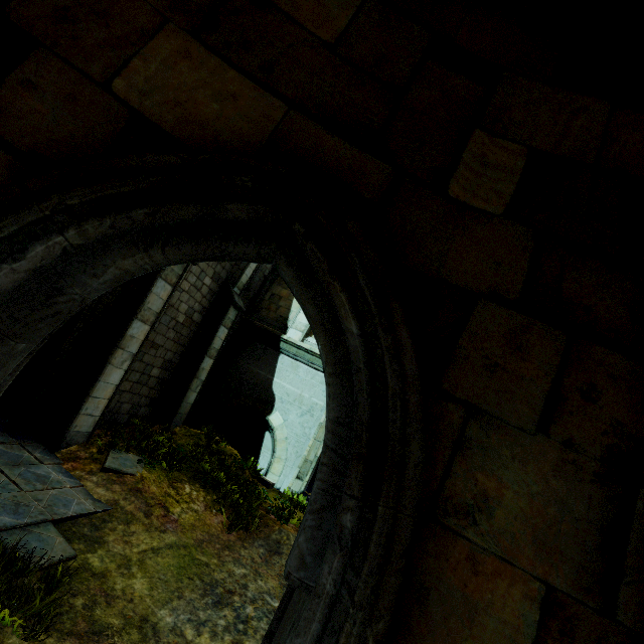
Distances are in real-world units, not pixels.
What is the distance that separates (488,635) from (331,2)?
2509mm

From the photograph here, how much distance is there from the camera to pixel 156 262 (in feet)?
4.31

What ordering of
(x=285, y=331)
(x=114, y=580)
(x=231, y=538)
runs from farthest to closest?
(x=285, y=331)
(x=231, y=538)
(x=114, y=580)

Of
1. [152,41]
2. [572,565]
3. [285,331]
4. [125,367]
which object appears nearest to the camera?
[572,565]

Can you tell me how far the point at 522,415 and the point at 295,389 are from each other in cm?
1126

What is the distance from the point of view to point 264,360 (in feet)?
41.6

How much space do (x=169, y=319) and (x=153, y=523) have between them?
5.43m

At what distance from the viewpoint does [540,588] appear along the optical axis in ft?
3.13

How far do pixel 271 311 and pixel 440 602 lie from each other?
1305 centimetres

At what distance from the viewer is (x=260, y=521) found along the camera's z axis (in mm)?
7746

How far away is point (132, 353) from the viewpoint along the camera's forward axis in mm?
7809

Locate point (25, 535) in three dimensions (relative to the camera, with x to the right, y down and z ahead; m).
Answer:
(-4.03, 2.91, 4.38)

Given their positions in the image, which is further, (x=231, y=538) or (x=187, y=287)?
(x=187, y=287)

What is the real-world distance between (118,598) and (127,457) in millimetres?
3430

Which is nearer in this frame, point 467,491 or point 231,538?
point 467,491

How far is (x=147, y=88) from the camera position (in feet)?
3.99

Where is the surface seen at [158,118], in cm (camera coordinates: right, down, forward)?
(-62, -77, 122)

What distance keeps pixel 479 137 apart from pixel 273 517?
9228 millimetres

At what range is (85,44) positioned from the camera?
3.77 feet

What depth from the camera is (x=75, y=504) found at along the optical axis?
548 cm

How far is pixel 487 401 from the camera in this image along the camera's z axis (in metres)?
1.12

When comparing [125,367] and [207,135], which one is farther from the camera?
[125,367]

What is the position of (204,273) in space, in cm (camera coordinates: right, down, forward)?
(-380, -158, 1044)
